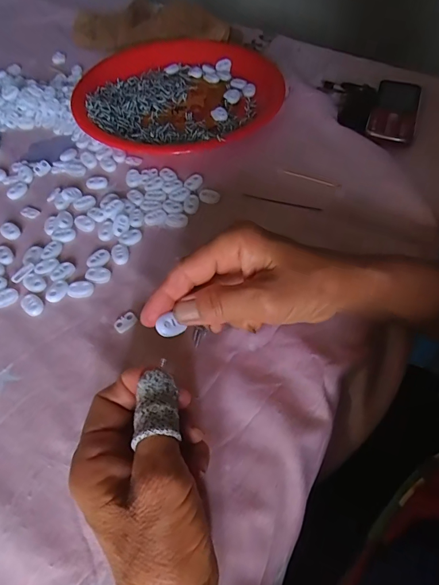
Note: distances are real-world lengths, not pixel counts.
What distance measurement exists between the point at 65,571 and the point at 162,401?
117mm

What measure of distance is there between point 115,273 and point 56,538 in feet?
0.659

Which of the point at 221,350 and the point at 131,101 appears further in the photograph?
the point at 131,101

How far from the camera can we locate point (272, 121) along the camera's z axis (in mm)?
473

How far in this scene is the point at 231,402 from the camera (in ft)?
0.917

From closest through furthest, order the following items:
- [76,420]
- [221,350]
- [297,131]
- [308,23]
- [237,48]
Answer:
[76,420] < [221,350] < [297,131] < [237,48] < [308,23]

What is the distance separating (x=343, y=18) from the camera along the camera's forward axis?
0.910m

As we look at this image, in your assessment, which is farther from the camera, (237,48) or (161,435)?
(237,48)

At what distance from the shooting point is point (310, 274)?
234 millimetres

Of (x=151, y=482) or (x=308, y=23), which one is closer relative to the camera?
(x=151, y=482)

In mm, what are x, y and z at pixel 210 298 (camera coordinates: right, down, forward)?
(-6, 4, 240)

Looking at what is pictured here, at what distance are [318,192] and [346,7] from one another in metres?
0.724

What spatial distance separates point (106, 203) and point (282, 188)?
0.180m

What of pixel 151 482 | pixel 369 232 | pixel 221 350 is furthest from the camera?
pixel 369 232

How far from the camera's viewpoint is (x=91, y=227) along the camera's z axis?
1.250 ft

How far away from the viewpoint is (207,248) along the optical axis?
0.814 feet

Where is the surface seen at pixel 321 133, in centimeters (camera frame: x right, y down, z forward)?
(11.8, -18.3, 45.1)

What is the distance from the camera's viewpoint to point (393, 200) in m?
0.391

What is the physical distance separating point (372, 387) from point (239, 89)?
0.404 meters

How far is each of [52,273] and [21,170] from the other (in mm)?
157

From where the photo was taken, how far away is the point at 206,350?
12.07 inches

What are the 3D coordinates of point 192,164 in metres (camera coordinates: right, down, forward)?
(-0.029, -0.137, 0.417)

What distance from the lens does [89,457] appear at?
0.666 ft
